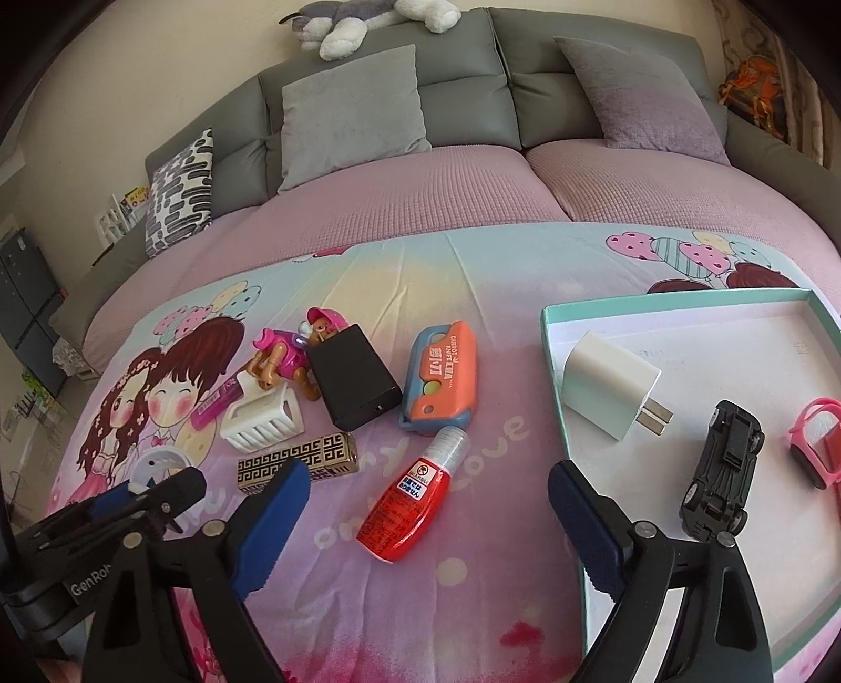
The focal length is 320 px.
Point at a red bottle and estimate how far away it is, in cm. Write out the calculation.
Position in the image: (407, 504)
Edge pixels: (398, 477), (439, 509)
Size in pixels = √((439 - 398)² + (509 - 477)²) = 52 px
Real size ≈ 2.5 cm
Depth = focal length · real size / size in pixels = 320 · 2.5 / 52 = 15.4 cm
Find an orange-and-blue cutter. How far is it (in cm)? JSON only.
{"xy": [441, 379], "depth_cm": 17.8}
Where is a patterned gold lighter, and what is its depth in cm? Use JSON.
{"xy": [331, 453], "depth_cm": 17.1}
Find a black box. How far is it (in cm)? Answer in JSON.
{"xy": [355, 384], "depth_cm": 17.7}
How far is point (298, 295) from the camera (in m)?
0.30
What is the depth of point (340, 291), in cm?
28.8
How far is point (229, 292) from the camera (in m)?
0.36
